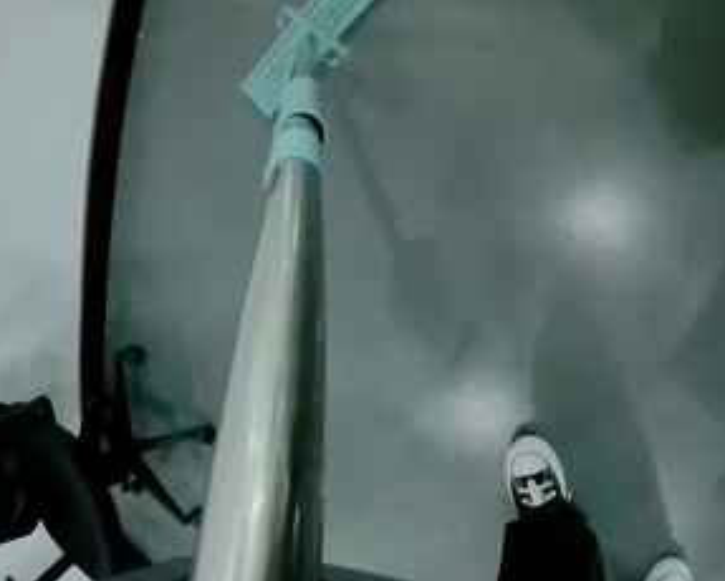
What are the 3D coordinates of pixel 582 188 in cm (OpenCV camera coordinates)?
(30.0, -14.3, 51.7)

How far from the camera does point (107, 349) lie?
91.6cm

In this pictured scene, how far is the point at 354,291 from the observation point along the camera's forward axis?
659 mm

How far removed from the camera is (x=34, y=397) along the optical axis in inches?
29.75

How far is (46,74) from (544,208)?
93.5 centimetres

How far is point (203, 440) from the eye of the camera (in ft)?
2.710

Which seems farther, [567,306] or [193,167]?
[193,167]

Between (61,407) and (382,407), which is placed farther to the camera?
(61,407)

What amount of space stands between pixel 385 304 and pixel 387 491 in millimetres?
365

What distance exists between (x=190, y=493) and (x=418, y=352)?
76.0 centimetres

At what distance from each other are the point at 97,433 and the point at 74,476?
1.120ft

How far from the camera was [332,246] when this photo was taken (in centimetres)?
65.6

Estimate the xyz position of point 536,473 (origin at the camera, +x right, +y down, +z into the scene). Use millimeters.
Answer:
(289, 275, 563)

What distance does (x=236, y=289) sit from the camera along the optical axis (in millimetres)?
738

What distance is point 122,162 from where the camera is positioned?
791 mm

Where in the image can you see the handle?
(266, 400)

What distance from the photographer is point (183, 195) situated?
2.451ft

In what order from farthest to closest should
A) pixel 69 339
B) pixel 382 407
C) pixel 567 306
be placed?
pixel 69 339, pixel 382 407, pixel 567 306
